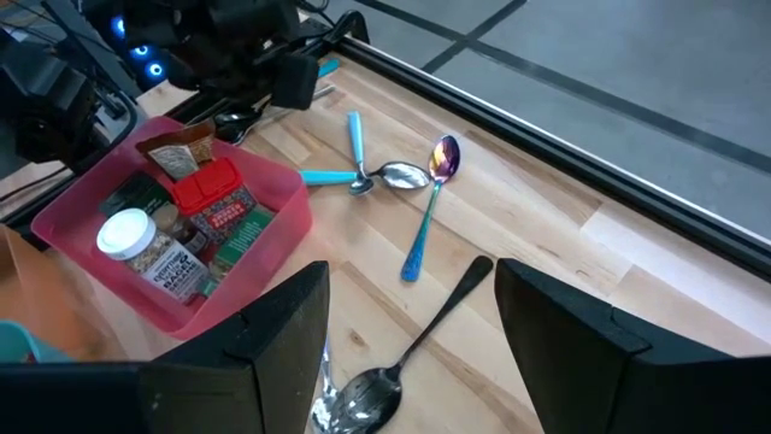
The white-lidded jar has a depth from the camera of 0.320 m.
The iridescent spoon at (446,156) appears at a camera distance of 0.440 m.
End to end, the white-lidded jar spans about 0.099 m.
Measured point to point, the white-lidded jar at (133,241) and the iridescent spoon at (446,156) are 0.314 m apart.
A gripper closing on the white-lidded jar needs an opening of about 0.039 m.
